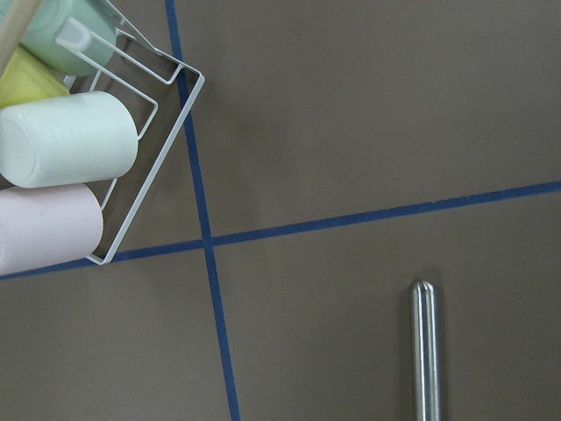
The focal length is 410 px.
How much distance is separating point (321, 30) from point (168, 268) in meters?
0.294

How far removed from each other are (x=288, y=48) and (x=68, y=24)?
212 millimetres

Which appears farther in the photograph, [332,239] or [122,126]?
[332,239]

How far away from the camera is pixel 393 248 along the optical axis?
41.0 centimetres

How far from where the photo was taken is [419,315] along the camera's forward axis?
0.396 metres

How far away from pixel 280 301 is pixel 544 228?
0.270 meters

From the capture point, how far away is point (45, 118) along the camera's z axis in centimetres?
28.1

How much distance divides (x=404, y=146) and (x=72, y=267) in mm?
373

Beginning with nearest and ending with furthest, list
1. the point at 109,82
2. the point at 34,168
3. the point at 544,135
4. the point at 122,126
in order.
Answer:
the point at 34,168 → the point at 122,126 → the point at 544,135 → the point at 109,82

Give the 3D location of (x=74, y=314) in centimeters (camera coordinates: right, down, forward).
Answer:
(-22.4, 11.0, 44.3)

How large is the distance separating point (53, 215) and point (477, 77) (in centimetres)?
40.1

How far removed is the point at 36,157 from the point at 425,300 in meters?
0.350

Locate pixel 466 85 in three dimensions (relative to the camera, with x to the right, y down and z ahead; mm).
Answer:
(184, -126, 403)

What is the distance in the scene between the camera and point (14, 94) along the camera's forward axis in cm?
29.3

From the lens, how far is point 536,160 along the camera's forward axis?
0.397m

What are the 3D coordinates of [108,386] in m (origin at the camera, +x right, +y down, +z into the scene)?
(-0.187, 0.188, 0.441)

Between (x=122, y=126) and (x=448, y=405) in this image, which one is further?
(x=448, y=405)

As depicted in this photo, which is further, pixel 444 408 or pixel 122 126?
pixel 444 408

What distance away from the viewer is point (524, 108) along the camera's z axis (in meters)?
0.397

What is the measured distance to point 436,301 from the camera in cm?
39.6

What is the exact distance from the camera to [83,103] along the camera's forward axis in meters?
0.313

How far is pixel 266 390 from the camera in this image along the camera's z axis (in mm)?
424

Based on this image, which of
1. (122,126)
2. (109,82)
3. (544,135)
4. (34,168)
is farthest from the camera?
(109,82)
